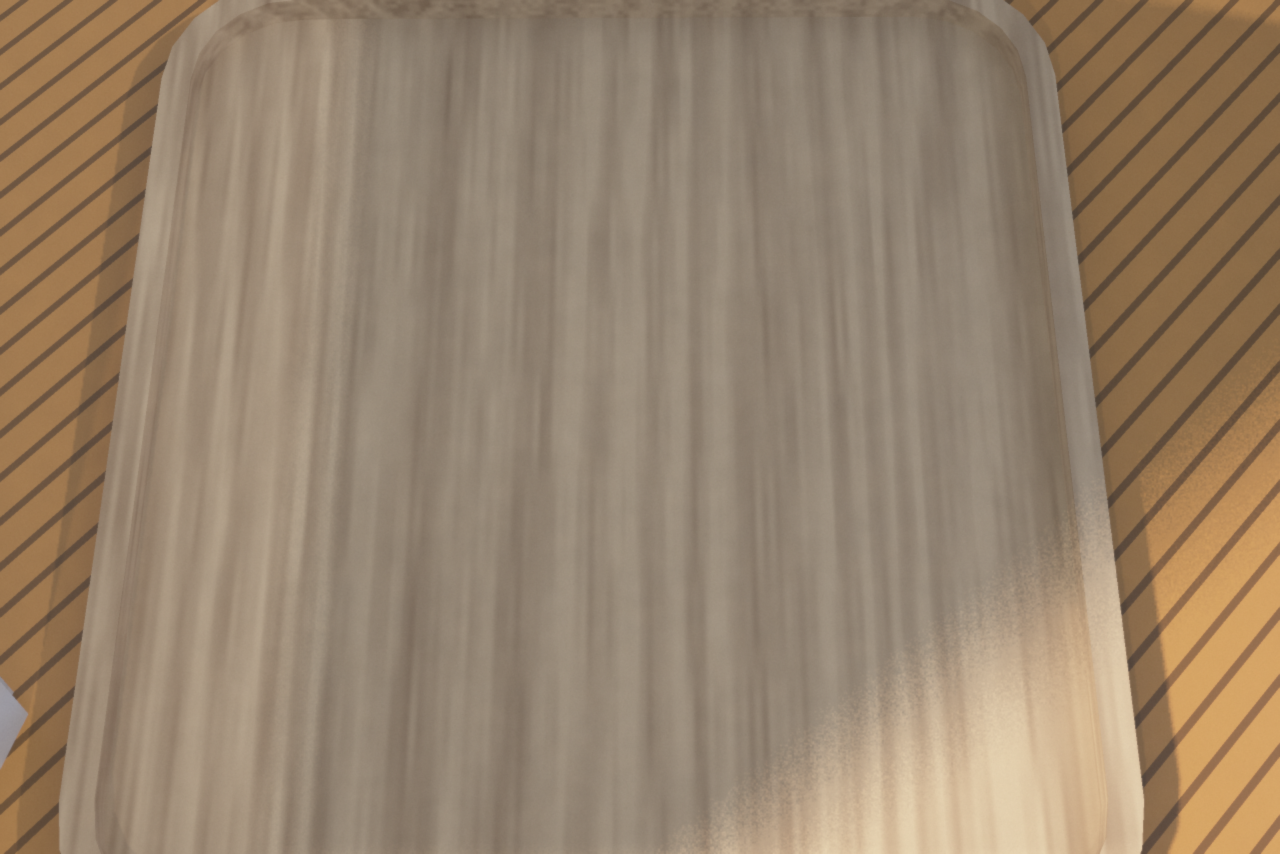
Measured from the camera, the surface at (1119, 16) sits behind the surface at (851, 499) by 2.7 inches.
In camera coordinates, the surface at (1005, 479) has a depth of 17.7 inches.
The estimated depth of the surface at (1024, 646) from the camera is 16.9 inches.
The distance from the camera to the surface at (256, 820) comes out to 16.2 inches.
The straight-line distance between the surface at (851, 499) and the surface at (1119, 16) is 6.4 inches.
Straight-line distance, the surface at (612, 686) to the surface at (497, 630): 1.1 inches.
